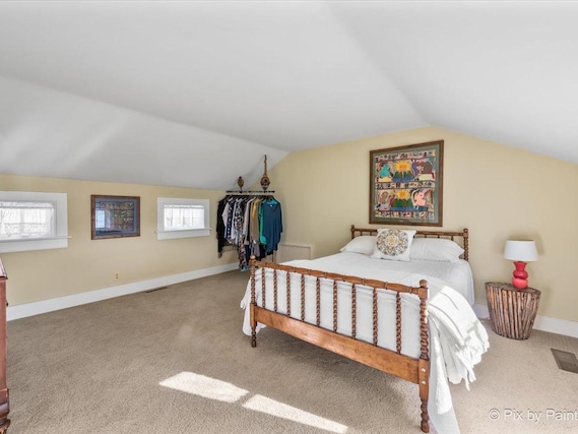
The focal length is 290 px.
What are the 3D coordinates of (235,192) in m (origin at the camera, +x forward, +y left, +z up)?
(5.65, 1.07, 0.48)

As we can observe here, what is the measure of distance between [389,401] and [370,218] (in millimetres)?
2675

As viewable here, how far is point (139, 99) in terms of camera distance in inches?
107

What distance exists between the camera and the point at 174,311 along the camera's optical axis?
11.5 ft

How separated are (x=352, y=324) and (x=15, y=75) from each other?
3201 mm

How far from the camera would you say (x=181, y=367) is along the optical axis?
2284 millimetres

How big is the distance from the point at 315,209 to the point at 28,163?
3.84 metres

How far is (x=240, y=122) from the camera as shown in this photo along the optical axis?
3486 millimetres

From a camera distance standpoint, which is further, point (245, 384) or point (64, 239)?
point (64, 239)

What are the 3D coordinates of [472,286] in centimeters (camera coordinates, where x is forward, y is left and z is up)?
(335, -211, -79)

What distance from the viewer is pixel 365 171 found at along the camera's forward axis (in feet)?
14.1

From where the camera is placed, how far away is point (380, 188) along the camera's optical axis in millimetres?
4119

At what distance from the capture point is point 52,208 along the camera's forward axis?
3.55 m

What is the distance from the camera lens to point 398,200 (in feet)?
13.0

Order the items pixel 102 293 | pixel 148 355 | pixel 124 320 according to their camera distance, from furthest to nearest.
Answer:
pixel 102 293 > pixel 124 320 > pixel 148 355

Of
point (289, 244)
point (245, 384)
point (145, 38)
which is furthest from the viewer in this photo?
point (289, 244)

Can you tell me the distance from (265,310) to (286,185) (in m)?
3.09

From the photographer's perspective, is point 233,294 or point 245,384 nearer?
point 245,384

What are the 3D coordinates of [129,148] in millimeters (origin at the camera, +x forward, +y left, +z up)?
(3607, 2045, 872)

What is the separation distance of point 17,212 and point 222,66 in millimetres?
3166

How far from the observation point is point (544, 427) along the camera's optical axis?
1715 millimetres

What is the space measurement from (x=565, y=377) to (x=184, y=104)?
3.96 meters

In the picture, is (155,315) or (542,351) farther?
(155,315)
